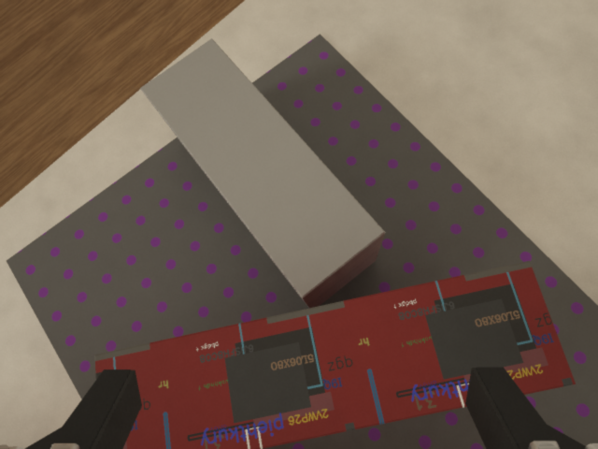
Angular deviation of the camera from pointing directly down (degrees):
18
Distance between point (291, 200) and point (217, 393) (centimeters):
11.8
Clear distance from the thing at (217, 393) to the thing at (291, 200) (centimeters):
1.1
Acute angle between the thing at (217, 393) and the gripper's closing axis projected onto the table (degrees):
11
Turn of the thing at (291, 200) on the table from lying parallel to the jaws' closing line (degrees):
53
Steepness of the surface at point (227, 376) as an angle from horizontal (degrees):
0
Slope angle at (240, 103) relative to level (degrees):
0
